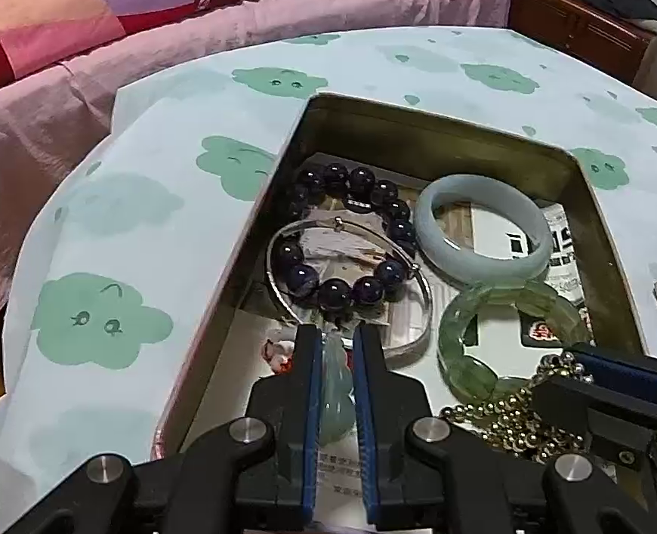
| point x=234, y=314 rearward offset from point x=151, y=398 | 29 millimetres |
| camera depth of point x=594, y=202 | 192 millimetres |
| point x=335, y=325 distance from lens | 185 millimetres |
